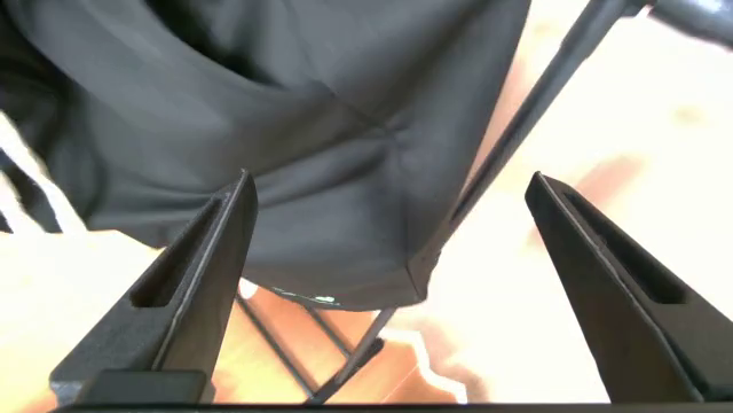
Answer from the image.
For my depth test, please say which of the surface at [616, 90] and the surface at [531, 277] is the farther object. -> The surface at [531, 277].
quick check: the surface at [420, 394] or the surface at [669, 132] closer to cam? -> The surface at [669, 132].
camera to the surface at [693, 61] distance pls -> Approx. 442mm.
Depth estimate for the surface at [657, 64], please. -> Approx. 469mm.
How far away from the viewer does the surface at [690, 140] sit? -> Approx. 467mm.
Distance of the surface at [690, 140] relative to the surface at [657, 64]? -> Approx. 106mm.
